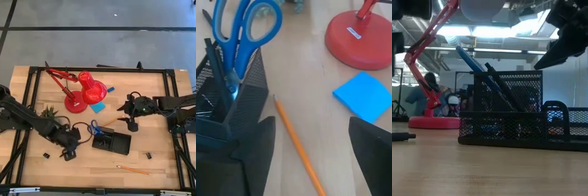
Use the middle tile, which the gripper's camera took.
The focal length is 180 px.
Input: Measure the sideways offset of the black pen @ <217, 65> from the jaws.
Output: Left: 9.9 cm.
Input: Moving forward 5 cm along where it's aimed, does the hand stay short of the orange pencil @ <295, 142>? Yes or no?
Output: Yes.
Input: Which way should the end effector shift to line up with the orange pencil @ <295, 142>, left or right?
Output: Left.
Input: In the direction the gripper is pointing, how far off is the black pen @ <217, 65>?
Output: About 9.8 cm.
